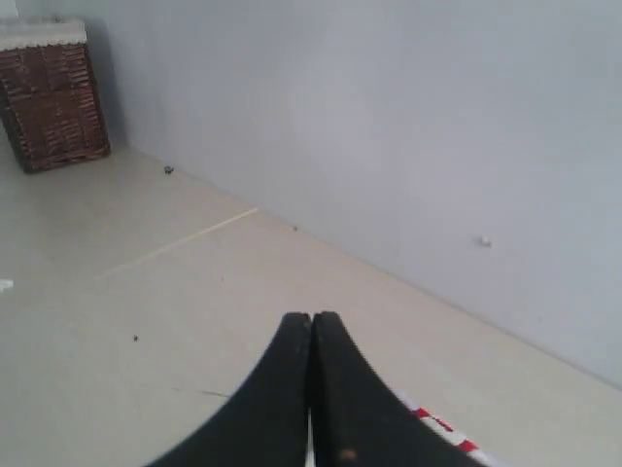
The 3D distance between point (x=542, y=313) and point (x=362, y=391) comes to 0.604 m.
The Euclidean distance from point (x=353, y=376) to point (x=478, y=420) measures 0.520 m.
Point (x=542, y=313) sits 0.607 m from the camera.
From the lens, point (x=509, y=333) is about 0.644 m away.
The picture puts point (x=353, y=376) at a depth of 0.086 m.
